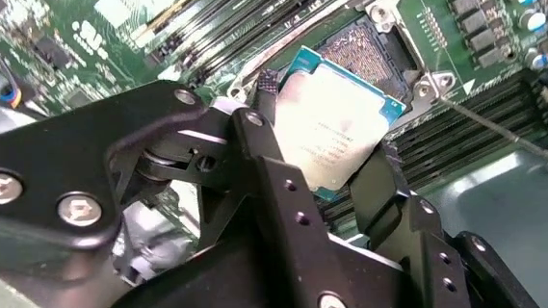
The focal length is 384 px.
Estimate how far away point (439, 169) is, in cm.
22.4
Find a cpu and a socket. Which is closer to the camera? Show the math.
Cpu: pixel (337, 122), depth ≈ 14.0 cm
Socket: pixel (366, 47), depth ≈ 18.5 cm
Compare the depths: 14.0 < 18.5
Answer: cpu
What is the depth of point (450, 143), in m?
0.215
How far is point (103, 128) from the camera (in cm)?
7.9
